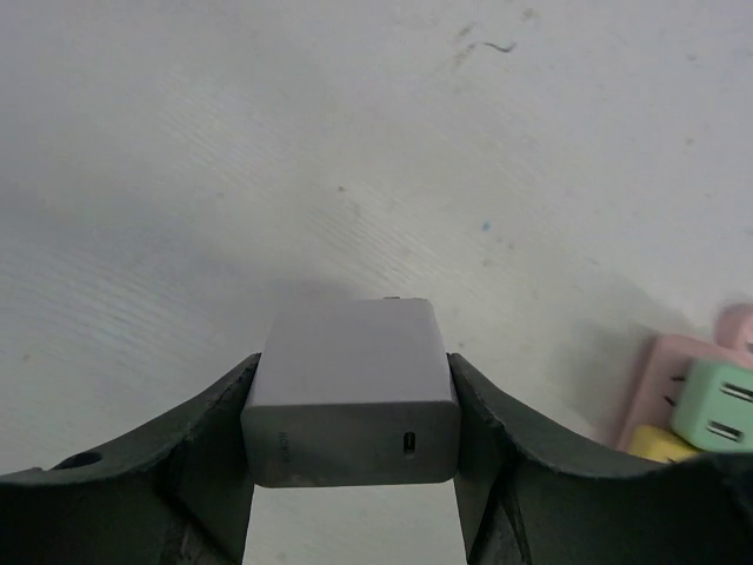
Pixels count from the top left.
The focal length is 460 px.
Would shifting the gripper slightly leftward, as seen by the camera, bring it nearer to the pink power strip? no
If the two were slid sideways, each keeping its distance from the camera, until they overlapped in the picture, which of the pink power strip or the plug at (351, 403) would be on top? the plug
If a crop box centered on the plug were slid until it was centered on the pink power strip, would it slide left or right? right
Suppose you list the objects from nearest to farthest relative to the camera. Is the plug listed later than the pink power strip? no
Suppose the yellow charger at (654, 444) stays put and the gripper edges right from the camera's view. Does the gap between them shrink? yes
Sweeping a sheet leftward across the whole view, which ends up covered first: the plug or the green charger at (712, 417)? the green charger
